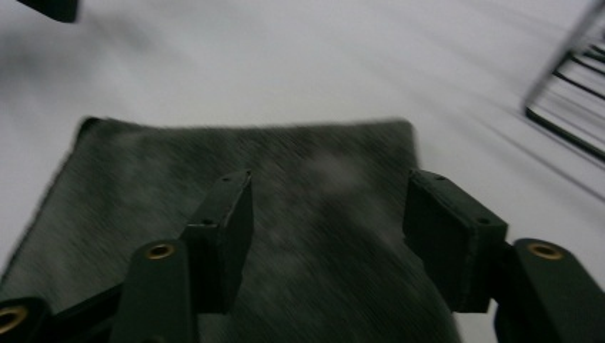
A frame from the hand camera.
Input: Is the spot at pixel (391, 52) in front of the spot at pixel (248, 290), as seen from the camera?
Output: no
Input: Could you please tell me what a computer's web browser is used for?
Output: A web browser is used to open and view websites.
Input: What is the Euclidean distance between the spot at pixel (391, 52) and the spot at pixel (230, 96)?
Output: 12.9cm
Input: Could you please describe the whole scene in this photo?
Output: A dark grey piece of fabric lies spread out on a pale, smooth surface, with the two black fingers of a gripper reaching in from the bottom corners. Part of a dark wire rack is visible at the upper right, and a small part of a dark object shows at the upper left.
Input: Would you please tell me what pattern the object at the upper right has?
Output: Parallel dark bars
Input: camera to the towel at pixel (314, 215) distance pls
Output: 15.3cm
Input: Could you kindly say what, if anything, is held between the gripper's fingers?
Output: Nothing appears to be held
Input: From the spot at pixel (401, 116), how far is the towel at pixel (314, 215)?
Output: 9.9cm
